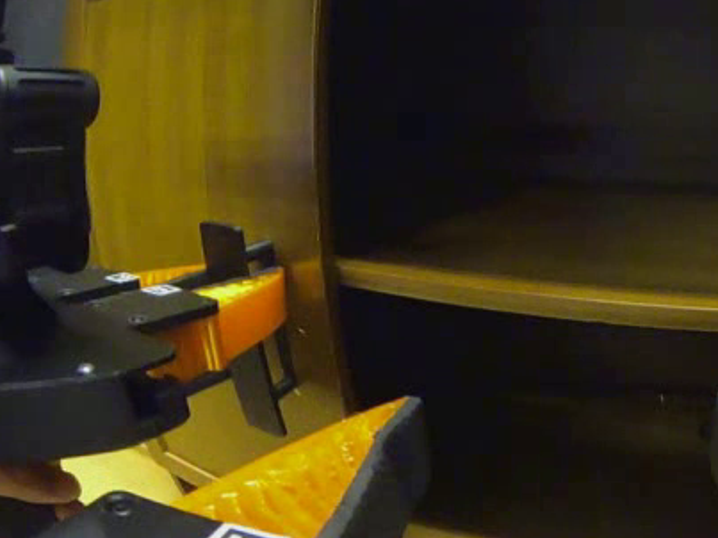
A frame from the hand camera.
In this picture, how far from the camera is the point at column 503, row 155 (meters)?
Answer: That's 0.570 meters.
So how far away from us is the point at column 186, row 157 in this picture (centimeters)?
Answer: 33.0 centimeters.
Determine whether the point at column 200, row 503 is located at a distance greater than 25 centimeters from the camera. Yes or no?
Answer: no
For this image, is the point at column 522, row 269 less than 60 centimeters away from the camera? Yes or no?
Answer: yes
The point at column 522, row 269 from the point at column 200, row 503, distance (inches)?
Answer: roughly 9.2 inches
